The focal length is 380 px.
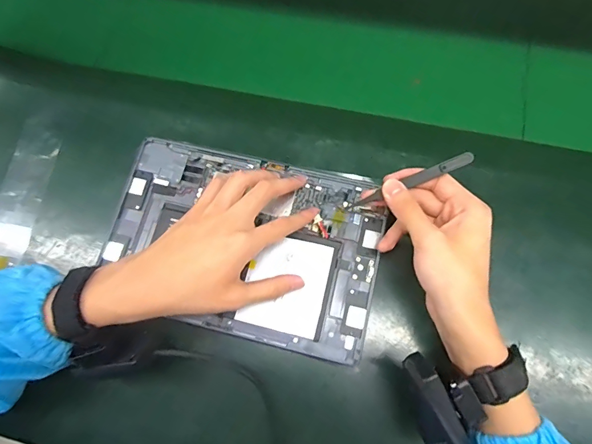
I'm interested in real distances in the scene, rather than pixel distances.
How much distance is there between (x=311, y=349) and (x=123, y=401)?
0.605 feet

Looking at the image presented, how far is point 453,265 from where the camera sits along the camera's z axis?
28.7 cm

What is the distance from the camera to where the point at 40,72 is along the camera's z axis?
0.46m

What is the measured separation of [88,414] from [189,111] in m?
0.33

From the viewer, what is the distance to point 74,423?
1.174ft

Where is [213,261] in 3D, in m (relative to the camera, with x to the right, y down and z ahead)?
(-0.065, 0.031, 0.303)

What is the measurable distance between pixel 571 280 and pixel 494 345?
14.2 cm

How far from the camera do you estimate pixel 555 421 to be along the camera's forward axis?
0.34m

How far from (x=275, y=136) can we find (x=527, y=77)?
0.29 m

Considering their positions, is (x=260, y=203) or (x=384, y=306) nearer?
(x=260, y=203)

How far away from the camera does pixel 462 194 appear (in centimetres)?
30.8

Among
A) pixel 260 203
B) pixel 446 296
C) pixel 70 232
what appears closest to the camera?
pixel 446 296

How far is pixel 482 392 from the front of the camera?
280 mm

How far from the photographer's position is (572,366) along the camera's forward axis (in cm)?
34.5

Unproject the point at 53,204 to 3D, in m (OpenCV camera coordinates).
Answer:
(-0.261, -0.019, 0.416)

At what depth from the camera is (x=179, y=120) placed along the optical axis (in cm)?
44.4

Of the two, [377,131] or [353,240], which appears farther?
[377,131]

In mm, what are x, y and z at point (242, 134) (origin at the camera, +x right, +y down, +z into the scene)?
(-60, -97, 428)

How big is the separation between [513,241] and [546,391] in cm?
13.6

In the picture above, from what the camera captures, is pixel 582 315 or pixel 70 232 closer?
pixel 582 315

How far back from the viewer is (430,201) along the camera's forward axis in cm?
32.7

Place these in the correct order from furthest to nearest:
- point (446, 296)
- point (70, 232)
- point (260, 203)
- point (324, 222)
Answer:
point (70, 232) > point (324, 222) > point (260, 203) > point (446, 296)

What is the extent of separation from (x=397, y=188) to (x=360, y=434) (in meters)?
0.22
